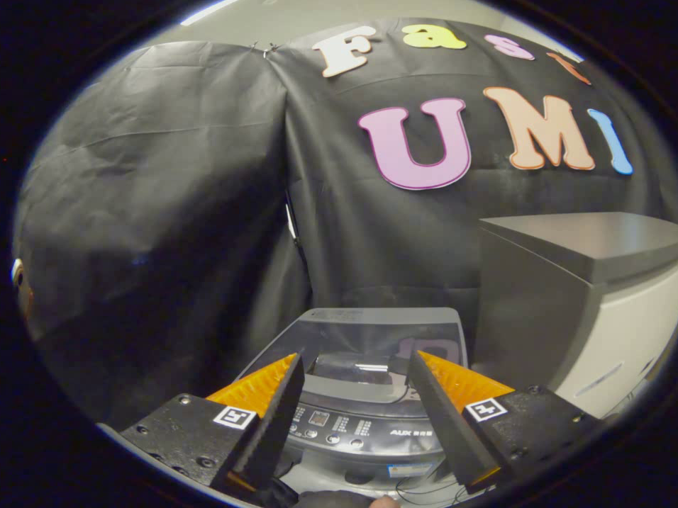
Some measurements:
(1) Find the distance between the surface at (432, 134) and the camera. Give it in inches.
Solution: 10.4 inches
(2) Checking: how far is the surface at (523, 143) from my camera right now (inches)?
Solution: 8.2 inches
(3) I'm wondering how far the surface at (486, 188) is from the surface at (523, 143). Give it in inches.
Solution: 4.2 inches
